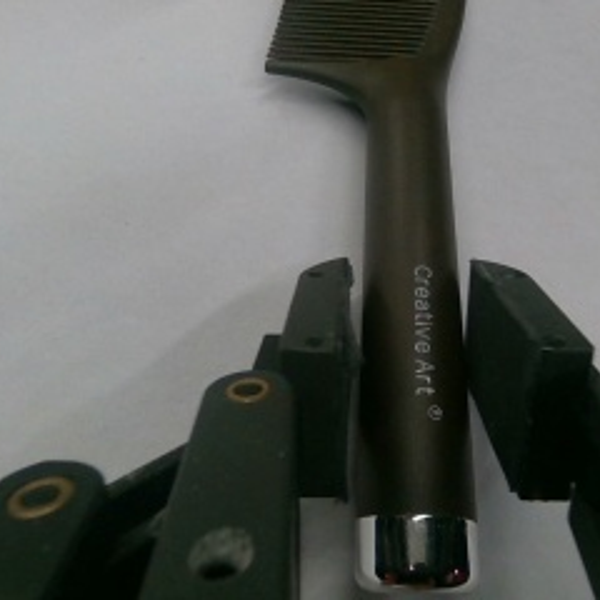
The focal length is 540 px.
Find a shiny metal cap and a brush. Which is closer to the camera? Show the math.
Shiny metal cap: pixel (416, 548), depth ≈ 7.2 cm
Brush: pixel (368, 46), depth ≈ 13.2 cm
Compare the depths: 7.2 < 13.2
Closer to the camera: shiny metal cap
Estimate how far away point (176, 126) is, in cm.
13.2
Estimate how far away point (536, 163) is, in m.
0.142
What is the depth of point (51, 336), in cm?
10.6
